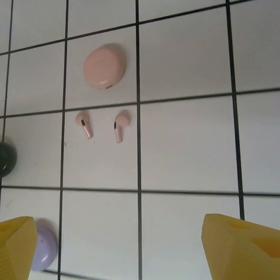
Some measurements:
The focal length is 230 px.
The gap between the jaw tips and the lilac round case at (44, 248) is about 216 mm.
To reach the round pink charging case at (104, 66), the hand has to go left.
